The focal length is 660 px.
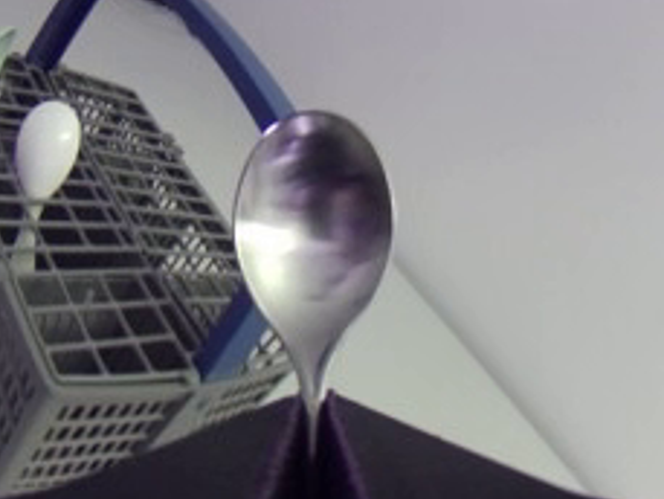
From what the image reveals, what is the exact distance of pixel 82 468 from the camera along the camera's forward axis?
0.841 feet

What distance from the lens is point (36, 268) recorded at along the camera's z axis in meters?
0.237

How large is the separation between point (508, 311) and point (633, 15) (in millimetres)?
367

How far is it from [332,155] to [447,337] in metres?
0.660

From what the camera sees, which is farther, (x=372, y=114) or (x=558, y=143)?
(x=372, y=114)

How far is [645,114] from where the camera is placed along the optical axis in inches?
25.41

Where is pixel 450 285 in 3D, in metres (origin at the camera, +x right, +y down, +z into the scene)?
(0.142, 0.044, 0.780)

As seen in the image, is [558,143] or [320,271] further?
[558,143]

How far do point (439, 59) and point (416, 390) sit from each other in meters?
0.407

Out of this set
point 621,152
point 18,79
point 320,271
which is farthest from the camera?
point 621,152

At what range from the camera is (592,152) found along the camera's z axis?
0.680m

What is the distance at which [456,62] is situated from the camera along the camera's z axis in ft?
2.513

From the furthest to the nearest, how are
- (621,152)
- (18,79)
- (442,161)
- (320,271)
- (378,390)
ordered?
(442,161) > (621,152) > (378,390) > (18,79) > (320,271)

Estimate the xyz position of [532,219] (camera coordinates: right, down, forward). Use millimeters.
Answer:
(226, -34, 722)

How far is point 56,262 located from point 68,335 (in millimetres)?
39

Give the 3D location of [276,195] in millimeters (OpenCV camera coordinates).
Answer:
(-9, -9, 109)

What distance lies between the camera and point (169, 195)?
33.2 centimetres

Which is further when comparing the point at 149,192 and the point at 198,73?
the point at 198,73

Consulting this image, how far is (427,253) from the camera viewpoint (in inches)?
31.28

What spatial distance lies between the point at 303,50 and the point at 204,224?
61.5 centimetres

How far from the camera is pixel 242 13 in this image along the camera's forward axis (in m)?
0.955

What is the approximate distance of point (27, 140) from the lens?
0.826 ft

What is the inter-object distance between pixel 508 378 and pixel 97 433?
58.8 cm
